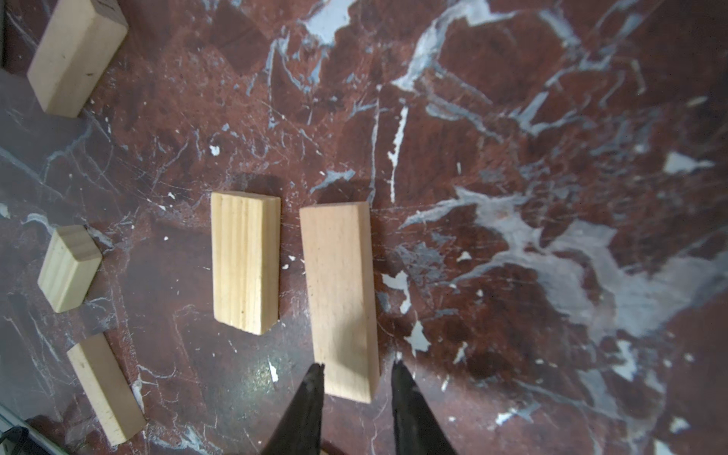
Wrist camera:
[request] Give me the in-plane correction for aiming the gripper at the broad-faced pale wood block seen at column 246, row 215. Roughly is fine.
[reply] 4cm left / 4cm up
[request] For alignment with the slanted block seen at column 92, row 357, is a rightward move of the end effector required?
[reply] no
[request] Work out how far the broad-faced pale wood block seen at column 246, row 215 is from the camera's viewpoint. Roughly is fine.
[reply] about 11cm
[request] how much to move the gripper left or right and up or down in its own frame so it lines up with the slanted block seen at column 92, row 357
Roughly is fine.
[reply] 19cm left / 8cm down
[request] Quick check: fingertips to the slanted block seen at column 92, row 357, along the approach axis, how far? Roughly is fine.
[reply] about 7cm
